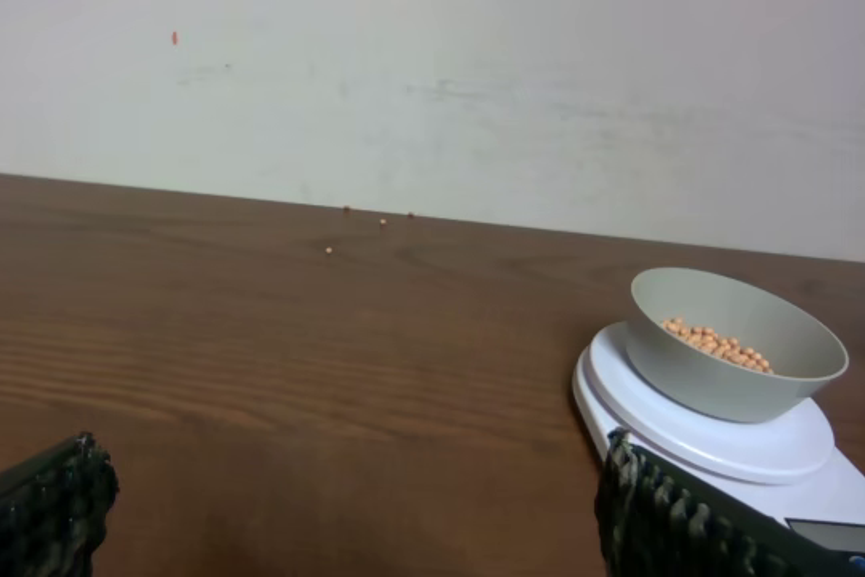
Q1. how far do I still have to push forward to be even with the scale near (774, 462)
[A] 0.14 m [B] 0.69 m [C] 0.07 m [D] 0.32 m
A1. A

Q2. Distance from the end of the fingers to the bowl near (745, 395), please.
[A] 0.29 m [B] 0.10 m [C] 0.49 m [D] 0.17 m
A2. A

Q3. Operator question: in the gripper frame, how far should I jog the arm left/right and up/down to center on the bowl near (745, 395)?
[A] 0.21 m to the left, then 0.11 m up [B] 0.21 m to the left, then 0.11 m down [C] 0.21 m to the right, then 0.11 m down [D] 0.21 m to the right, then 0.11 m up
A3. C

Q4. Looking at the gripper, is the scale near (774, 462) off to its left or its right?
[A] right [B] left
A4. A

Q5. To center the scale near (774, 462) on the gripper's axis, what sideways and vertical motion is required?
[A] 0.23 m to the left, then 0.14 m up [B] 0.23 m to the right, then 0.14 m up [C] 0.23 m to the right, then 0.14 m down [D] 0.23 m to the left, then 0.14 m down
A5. C

